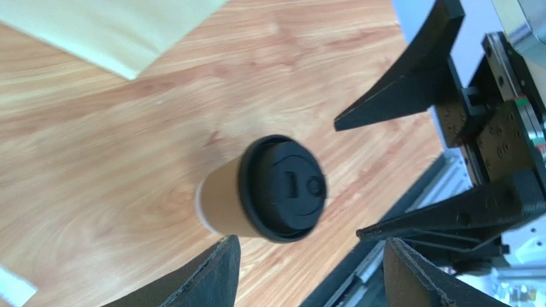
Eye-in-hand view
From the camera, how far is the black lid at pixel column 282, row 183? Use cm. 29.9
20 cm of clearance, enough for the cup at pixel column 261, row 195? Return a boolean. true
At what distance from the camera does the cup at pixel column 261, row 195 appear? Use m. 0.294
